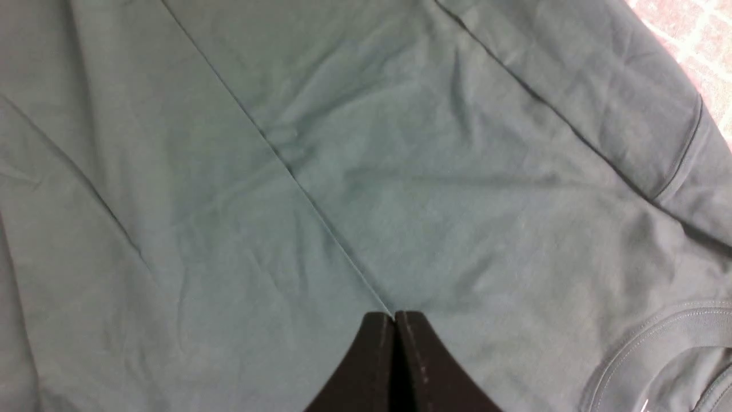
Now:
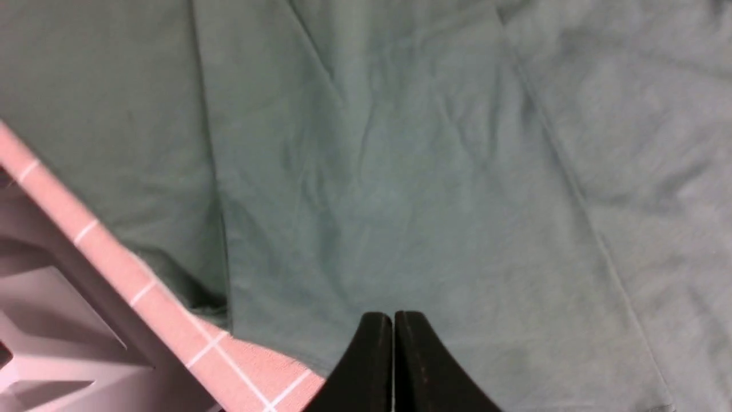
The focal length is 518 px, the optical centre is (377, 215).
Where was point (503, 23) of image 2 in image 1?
[293, 175]
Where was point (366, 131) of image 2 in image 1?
[182, 296]
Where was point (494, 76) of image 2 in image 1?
[293, 221]
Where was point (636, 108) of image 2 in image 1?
[421, 223]
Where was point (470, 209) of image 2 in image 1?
[296, 346]
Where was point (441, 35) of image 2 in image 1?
[239, 195]
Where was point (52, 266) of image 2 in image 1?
out of view
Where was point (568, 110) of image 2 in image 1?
[365, 237]
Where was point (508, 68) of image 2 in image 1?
[304, 212]
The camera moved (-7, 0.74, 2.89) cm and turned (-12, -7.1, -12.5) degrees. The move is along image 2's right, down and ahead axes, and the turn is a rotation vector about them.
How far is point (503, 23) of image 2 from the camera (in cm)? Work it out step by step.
Same point in image 1: (293, 175)
Lens distortion: small
Corrected for the turn = (293, 175) rotated by (12, 7.1, 12.5) degrees = (379, 53)
Disparity in x = 379 - 503 = -124 px
Pixels from centre = 379 - 377 = 2 px
Depth = (focal length * move right - pixels from centre * move ahead) / disparity = (518 * (-7) - 2 * 2.89) / (-124) = (-3626 - 5.78) / (-124) = -3631.78 / (-124) = 29.3 cm
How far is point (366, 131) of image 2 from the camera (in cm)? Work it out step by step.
Same point in image 1: (182, 296)
Lens distortion: small
Corrected for the turn = (182, 296) rotated by (12, 7.1, 12.5) degrees = (252, 151)
Disparity in x = 252 - 366 = -114 px
Pixels from centre = 252 - 377 = -125 px
Depth = (focal length * move right - pixels from centre * move ahead) / disparity = (518 * (-7) - (-125) * 2.89) / (-114) = (-3626 - (-361.25)) / (-114) = -3264.75 / (-114) = 28.6 cm
